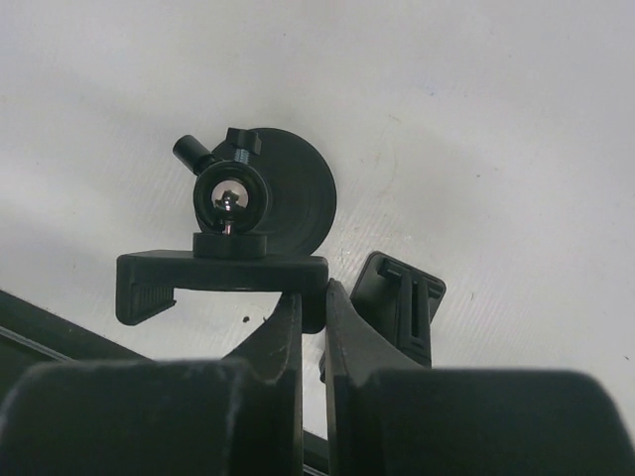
### I'd like the distance from the camera to point (354, 69). Roughly is fine. Say it as you would aloud.
three hundred ten millimetres

### What's the distance from my viewpoint to point (216, 87)? Roughly is fine. Say it as you would aloud.
three hundred five millimetres

### What depth does the camera see point (293, 65) at? Roughly is fine. Say it as you would aloud.
three hundred seven millimetres

### What is the distance between point (354, 69) and point (418, 45), measured point to point? Roughly is fine. Say it as you would aloud.
fifty-six millimetres

